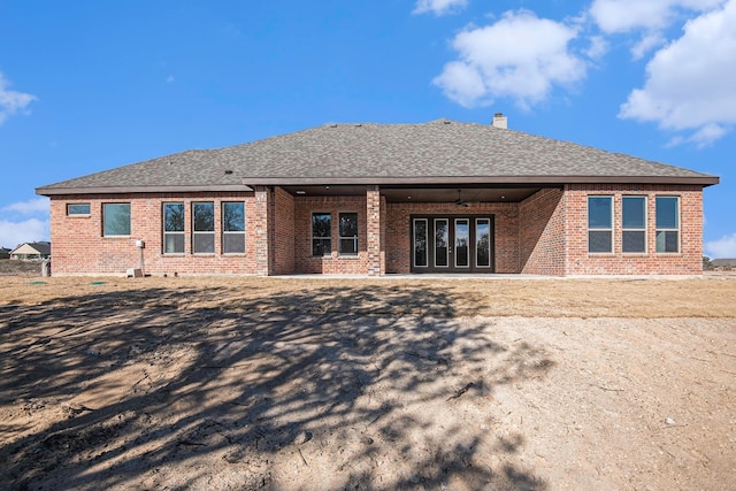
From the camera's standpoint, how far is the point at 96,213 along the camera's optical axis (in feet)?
46.3

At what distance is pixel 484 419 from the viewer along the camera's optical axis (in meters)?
3.65

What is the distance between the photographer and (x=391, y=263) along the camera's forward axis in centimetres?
1608

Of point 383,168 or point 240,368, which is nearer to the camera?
point 240,368

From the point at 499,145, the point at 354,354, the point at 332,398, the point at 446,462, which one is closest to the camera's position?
the point at 446,462

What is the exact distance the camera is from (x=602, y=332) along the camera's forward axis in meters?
5.34

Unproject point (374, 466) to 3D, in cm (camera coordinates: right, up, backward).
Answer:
(5, -169, -311)

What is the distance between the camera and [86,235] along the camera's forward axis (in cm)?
1412

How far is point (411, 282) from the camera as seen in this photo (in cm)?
1047

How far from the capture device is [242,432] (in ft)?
11.2

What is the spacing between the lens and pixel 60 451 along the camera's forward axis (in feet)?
10.6

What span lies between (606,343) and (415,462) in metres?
3.22

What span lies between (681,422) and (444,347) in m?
2.28

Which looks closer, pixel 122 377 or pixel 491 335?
pixel 122 377

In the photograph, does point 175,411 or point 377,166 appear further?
point 377,166

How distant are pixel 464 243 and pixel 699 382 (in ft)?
39.5

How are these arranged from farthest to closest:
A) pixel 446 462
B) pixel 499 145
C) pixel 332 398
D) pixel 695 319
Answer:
pixel 499 145, pixel 695 319, pixel 332 398, pixel 446 462

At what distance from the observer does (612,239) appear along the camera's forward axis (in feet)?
41.0

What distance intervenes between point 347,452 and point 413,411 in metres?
0.77

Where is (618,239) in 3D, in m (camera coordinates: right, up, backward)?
(7.69, 0.18, -12.47)

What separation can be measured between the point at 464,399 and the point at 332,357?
4.88 feet

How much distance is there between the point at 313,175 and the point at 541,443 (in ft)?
34.3

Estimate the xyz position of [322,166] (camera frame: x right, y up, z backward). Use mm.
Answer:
(-1509, 2635, -13469)
